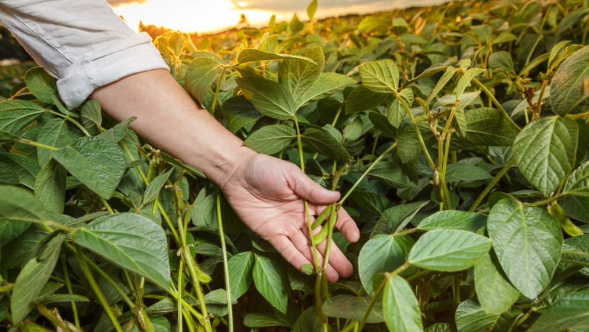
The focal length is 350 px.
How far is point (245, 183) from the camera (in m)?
0.43
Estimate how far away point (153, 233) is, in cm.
26.7
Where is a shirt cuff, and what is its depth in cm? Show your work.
Position in the image: (107, 67)
Opposite edges: (58, 90), (152, 45)
Apparent size = √((152 - 58)² + (90 - 45)²) = 104 px
Actual size ≈ 13.5 cm
Depth = focal length × actual size / apparent size = 350 × 13.5 / 104 = 45.4 cm
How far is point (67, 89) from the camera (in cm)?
44.8
